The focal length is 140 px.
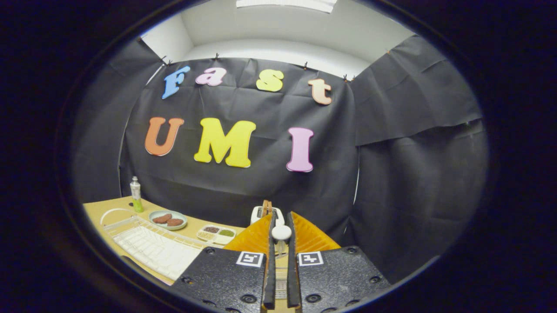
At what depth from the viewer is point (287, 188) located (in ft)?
2.680

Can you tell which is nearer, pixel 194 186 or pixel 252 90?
pixel 194 186

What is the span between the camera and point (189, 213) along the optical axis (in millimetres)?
661

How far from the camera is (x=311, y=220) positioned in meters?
0.806

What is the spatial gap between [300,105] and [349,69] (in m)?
0.950

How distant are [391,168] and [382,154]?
128 mm

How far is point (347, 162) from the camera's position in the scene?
2.833ft

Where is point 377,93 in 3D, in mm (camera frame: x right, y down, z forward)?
(657, -532, 693)

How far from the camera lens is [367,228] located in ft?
2.020

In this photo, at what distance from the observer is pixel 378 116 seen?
2.297 ft

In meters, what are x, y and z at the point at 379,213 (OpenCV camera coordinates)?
(0.542, 0.344, 0.582)

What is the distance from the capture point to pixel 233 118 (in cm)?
80.3

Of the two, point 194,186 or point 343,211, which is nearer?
point 194,186

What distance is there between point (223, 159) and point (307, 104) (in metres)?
0.696

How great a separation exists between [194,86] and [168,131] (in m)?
0.432

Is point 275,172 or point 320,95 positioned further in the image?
point 320,95

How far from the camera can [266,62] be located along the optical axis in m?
0.897
